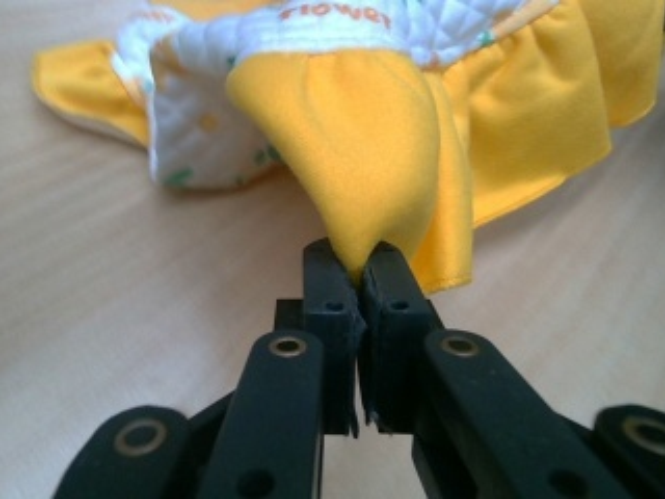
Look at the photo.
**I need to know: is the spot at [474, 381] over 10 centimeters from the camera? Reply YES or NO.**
NO

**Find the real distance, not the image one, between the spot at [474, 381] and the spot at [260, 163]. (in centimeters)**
14.7 centimeters

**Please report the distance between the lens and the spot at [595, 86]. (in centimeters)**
18.5 centimeters

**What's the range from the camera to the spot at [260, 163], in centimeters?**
19.1 centimeters

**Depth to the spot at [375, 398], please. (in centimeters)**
8.2 centimeters

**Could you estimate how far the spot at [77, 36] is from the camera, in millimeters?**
219 millimeters

